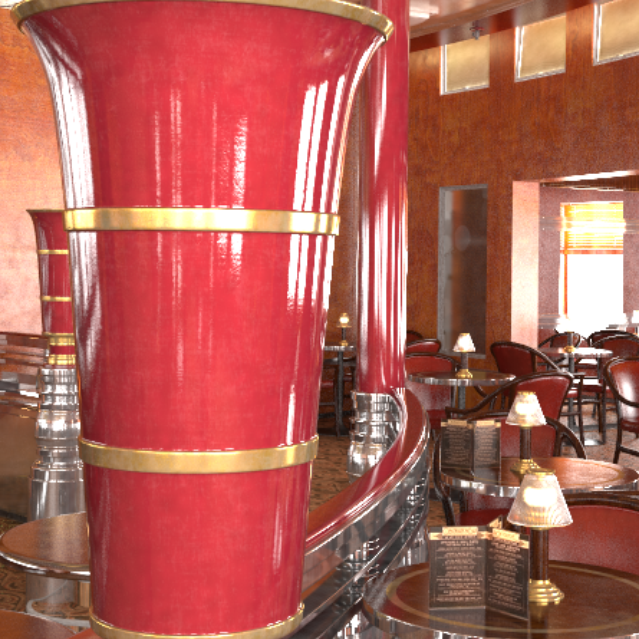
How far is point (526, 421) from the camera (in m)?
4.051
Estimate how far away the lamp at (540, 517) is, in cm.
254.1
